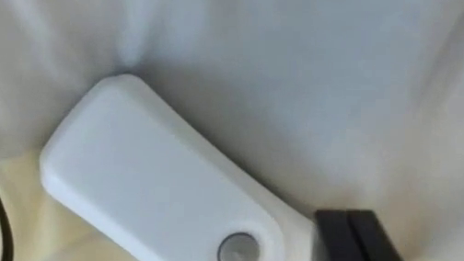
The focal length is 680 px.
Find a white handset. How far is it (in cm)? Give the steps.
Location: (148, 163)
Endpoints: (132, 255), (219, 151)
Span in pixels = √((219 - 132)² + (255 - 151)²) = 136 px
Real span ≈ 4.4 cm
Distance from the camera = focal length · real span / span in pixels = 680 · 4.4 / 136 = 22.0 cm
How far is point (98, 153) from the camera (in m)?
0.214
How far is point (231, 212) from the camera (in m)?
0.223
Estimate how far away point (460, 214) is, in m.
0.272
